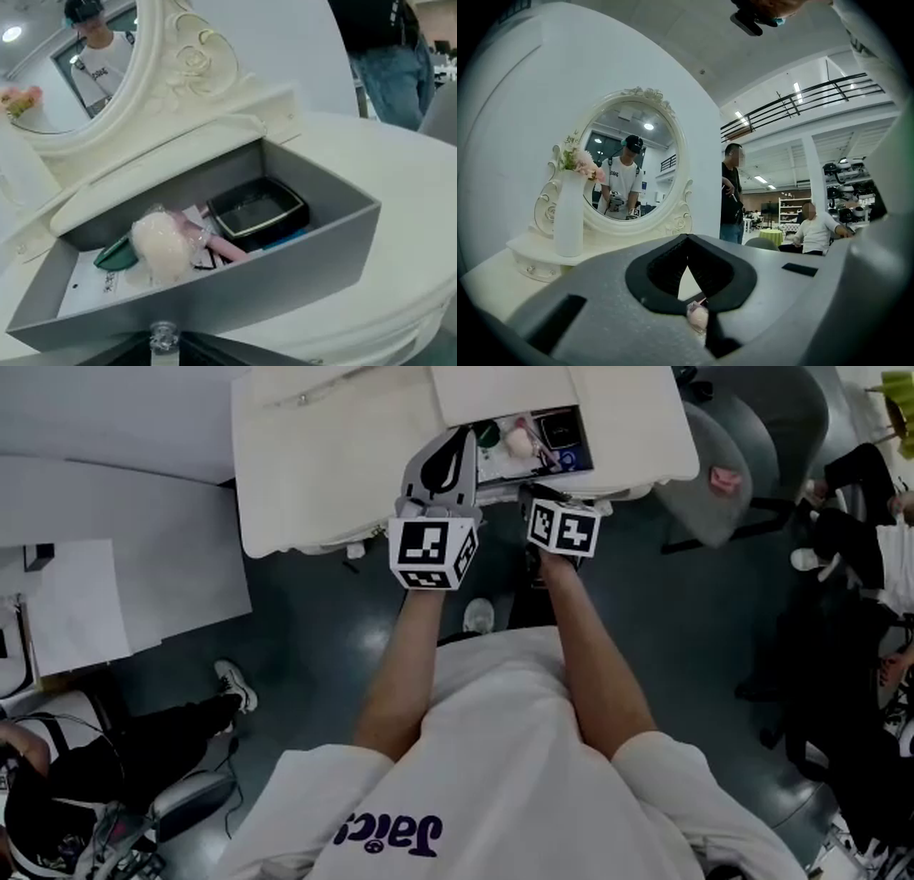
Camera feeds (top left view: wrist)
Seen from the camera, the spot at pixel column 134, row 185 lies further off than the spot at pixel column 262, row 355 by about 12.4 cm.
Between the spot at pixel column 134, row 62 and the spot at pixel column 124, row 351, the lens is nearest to the spot at pixel column 124, row 351.
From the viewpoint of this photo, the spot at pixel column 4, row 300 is 19.3 cm away.
